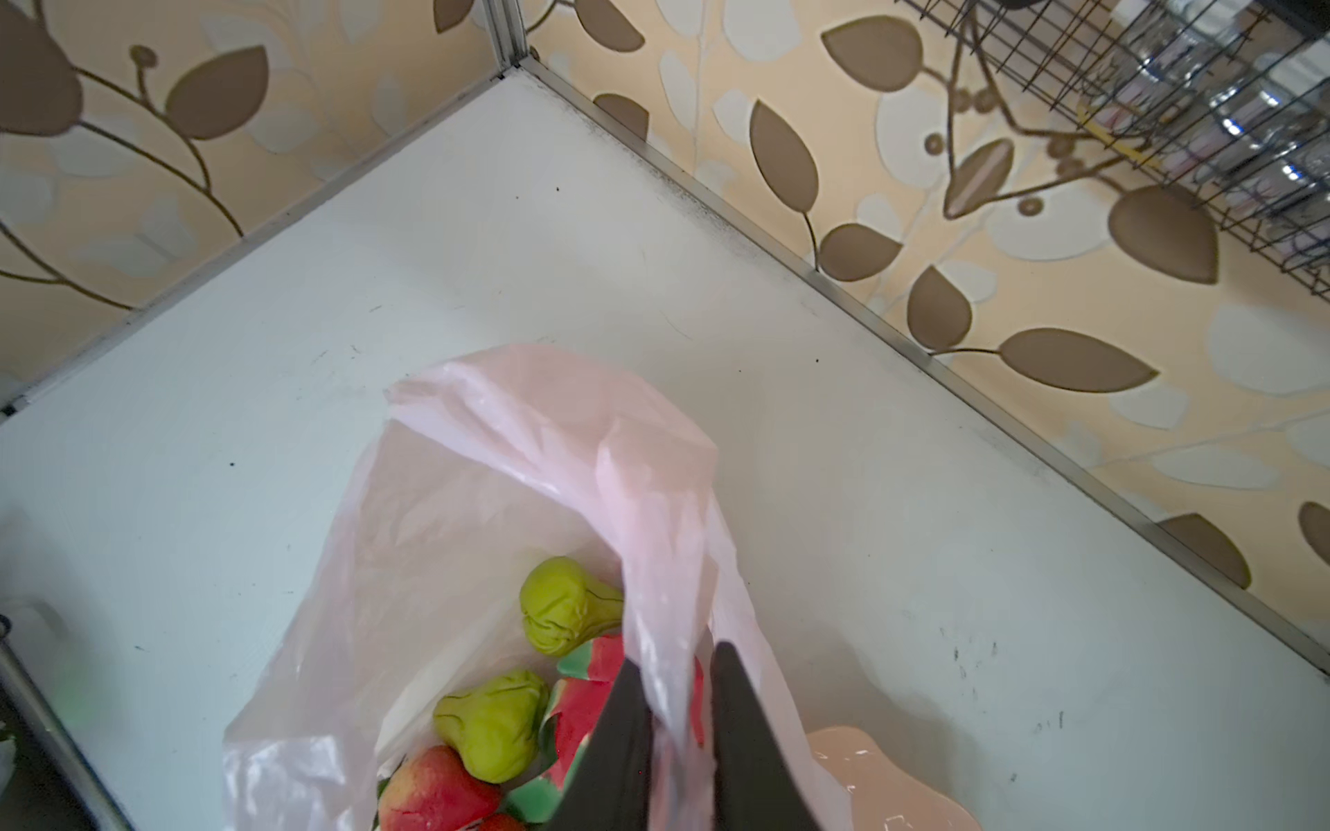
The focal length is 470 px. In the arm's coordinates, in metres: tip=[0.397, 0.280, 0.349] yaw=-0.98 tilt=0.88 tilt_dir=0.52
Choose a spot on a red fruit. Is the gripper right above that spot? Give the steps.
Red fruit: at (431, 791)
Spot straight below the gripper: (675, 674)
Offset right in the picture ≈ -0.139 m
Offset up in the picture ≈ -0.086 m
Picture right, in the arm's axes = (cos(yaw), sin(yaw)) = (cos(-0.98), sin(-0.98)) = (0.557, -0.830)
Picture up, in the arm's axes = (-sin(yaw), cos(yaw)) = (0.830, 0.557)
Move = offset right * picture right + offset up * picture up = -0.139 * (0.557, -0.830) + (-0.086) * (0.830, 0.557) = (-0.149, 0.067) m
New position = tip + move = (0.397, 0.280) + (-0.149, 0.067) = (0.248, 0.347) m
Length of the move = sqrt((-0.149)^2 + 0.067^2) = 0.163 m
Lined up (within 0.02 m)? 0.163 >= 0.02, so no
